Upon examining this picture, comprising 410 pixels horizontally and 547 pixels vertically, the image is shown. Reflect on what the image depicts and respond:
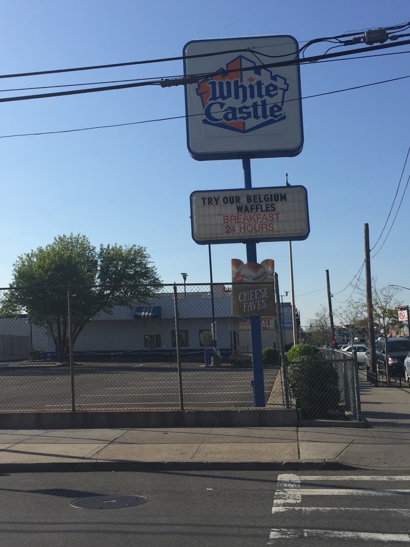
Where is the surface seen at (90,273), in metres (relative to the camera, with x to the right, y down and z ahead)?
(-7.89, 0.04, 44.82)

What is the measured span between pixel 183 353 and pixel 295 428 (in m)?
3.99

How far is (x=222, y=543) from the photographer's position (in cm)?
587

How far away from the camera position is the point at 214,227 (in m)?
14.3

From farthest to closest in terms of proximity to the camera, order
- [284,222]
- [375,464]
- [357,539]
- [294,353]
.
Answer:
[294,353] → [284,222] → [375,464] → [357,539]

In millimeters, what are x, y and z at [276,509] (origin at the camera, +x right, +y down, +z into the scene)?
(780, 2573, 7050)

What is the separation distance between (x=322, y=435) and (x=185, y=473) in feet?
10.7

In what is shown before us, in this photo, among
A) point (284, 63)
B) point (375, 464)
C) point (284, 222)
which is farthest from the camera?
point (284, 222)

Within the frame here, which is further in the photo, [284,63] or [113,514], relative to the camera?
[284,63]

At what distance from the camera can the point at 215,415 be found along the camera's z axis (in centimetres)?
1254

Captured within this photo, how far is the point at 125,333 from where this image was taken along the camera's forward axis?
47.2m

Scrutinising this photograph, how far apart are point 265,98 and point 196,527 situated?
35.8ft

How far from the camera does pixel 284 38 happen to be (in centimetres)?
1474

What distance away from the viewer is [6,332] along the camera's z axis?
47508 mm

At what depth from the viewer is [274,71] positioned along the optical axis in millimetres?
15107

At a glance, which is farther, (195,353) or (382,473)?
(195,353)

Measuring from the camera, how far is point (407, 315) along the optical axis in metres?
21.9

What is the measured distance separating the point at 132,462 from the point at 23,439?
3179mm

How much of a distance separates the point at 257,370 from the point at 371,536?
736 cm

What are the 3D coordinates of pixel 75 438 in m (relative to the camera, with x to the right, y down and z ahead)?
(-2.34, 2.98, 11.64)

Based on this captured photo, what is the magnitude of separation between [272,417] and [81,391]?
9.49 meters

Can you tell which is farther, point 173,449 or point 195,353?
point 195,353

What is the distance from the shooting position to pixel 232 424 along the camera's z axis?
12484mm
